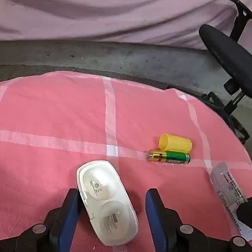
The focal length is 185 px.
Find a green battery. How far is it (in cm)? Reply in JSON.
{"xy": [168, 157], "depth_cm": 15.1}
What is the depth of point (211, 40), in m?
0.54
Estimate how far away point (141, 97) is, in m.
0.19
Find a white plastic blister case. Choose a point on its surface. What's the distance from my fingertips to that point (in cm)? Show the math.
Where the fingertips would meet: at (110, 195), depth ≈ 13.1 cm
White plastic blister case: at (107, 206), depth ≈ 11.2 cm
Ahead = object depth - fingertip depth = 11.2 - 13.1 = -1.9 cm
Right of the fingertips ≈ -0.2 cm
Down from the fingertips ≈ 0.2 cm
Distance = √(ahead² + right² + down²) = √((-1.9)² + (-0.2)² + 0.2²) = 1.9 cm
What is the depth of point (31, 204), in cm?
10.3
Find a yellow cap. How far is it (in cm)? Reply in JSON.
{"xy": [175, 142], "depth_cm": 15.7}
